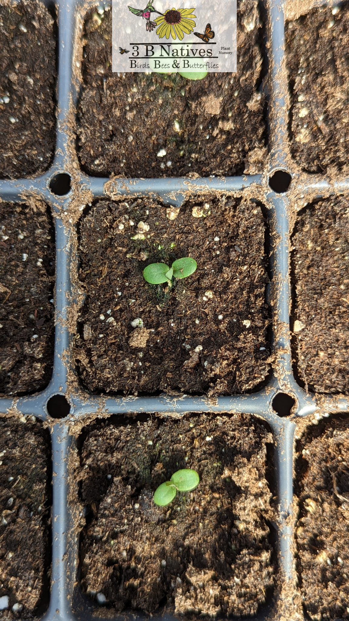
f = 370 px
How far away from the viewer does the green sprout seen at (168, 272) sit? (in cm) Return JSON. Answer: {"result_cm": 8.3}
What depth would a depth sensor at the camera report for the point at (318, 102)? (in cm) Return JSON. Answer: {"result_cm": 8.4}
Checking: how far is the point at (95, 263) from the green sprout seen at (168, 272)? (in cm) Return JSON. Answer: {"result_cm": 1.8}
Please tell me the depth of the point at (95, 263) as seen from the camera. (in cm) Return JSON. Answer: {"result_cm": 8.8}
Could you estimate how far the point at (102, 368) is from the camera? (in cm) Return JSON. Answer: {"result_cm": 8.8}
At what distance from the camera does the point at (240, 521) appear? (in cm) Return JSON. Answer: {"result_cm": 8.5}
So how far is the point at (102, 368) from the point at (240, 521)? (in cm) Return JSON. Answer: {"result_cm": 4.7}
